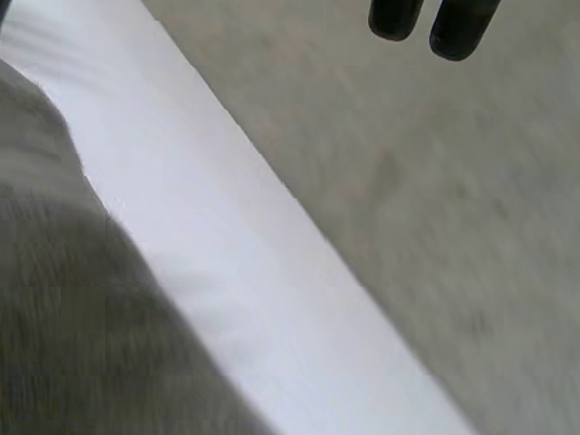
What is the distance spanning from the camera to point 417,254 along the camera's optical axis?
62.1cm

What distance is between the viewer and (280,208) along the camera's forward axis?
2.027ft

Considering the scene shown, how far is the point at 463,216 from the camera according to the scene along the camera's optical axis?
601 mm

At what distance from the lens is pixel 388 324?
620 millimetres

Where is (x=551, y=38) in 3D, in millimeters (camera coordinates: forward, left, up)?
(566, -264, 182)

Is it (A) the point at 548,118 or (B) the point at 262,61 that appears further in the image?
(B) the point at 262,61

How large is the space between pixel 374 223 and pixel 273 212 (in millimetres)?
126

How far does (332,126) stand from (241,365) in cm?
38.1

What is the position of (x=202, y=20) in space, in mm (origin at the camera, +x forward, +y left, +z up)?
(747, 123, 280)

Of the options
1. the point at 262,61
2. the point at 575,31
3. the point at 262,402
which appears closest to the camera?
the point at 262,402

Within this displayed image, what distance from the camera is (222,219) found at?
0.48 metres

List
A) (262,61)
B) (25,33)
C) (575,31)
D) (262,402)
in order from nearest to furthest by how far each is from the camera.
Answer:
(262,402) < (25,33) < (575,31) < (262,61)

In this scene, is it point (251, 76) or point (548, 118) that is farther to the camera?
point (251, 76)

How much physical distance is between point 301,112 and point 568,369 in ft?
1.28

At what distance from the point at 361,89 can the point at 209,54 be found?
230 millimetres

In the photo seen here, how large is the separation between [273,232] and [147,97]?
0.616ft

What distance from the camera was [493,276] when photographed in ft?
1.93

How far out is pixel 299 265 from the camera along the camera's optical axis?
1.786 feet

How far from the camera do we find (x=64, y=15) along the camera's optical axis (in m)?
0.53

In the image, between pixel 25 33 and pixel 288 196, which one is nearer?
pixel 25 33

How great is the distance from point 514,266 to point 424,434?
195 millimetres

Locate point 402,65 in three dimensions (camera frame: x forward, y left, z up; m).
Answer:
(0.629, -0.128, 0.174)

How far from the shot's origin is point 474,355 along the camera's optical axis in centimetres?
59.5
